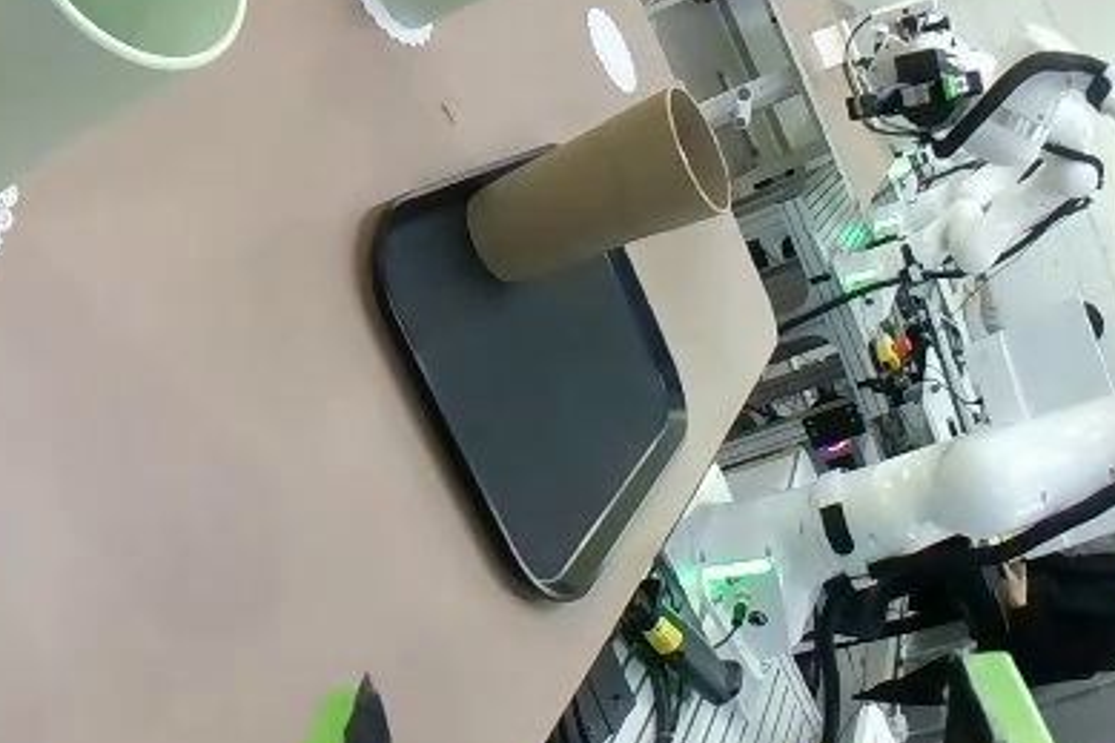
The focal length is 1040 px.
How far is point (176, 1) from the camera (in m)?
0.265
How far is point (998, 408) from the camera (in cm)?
286.1
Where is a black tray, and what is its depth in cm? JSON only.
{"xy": [551, 382], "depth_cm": 69.2}
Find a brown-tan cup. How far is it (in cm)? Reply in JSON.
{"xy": [646, 170], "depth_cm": 60.0}
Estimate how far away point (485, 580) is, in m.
0.555
